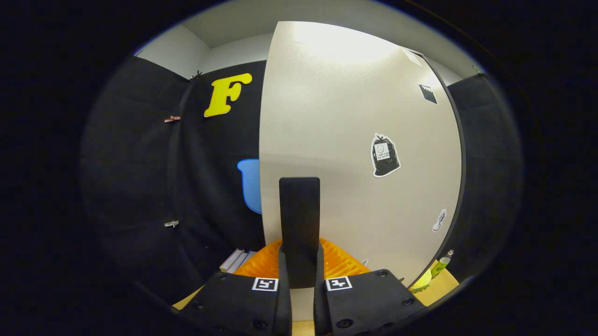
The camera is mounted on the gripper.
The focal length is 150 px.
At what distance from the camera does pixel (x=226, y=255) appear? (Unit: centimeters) About 65 cm.
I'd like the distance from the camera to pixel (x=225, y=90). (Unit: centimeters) About 69 cm.
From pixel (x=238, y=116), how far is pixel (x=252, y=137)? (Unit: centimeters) About 17 cm.
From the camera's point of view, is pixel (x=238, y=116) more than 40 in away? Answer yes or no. No.
